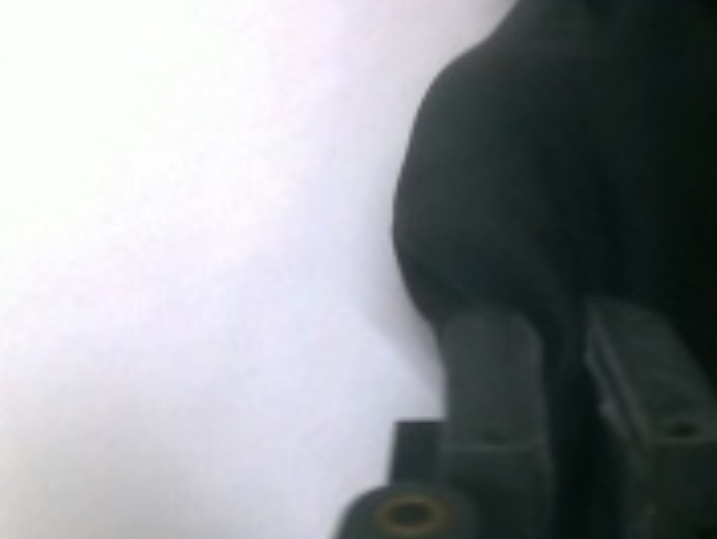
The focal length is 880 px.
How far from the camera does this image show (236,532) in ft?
0.38

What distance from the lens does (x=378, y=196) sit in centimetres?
13.1

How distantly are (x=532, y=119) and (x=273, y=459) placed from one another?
5.7cm

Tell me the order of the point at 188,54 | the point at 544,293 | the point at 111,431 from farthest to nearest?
the point at 188,54 → the point at 111,431 → the point at 544,293

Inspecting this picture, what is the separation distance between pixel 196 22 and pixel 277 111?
0.03 metres

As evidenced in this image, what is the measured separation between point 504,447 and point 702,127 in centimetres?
6.4

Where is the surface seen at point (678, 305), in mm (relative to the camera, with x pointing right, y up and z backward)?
(39, -4, -104)

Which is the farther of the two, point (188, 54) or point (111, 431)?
point (188, 54)

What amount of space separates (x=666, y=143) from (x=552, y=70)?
1.8cm

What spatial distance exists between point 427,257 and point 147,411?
0.154 feet

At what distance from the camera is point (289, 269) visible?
13.2 cm

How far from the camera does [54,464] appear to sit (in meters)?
0.12

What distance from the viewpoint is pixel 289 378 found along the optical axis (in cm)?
12.4

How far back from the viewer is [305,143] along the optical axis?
0.14 metres

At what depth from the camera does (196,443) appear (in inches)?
4.80

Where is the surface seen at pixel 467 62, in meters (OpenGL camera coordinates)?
(0.016, 0.030, -0.129)

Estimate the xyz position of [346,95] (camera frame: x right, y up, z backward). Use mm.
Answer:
(-1, 28, -145)

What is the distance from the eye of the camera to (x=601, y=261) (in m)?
0.11

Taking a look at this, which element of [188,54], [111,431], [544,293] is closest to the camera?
[544,293]

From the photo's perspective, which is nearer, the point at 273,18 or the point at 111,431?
the point at 111,431

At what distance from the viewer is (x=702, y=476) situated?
0.07m

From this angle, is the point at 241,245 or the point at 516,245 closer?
the point at 516,245

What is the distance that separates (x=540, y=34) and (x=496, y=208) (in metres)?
0.03
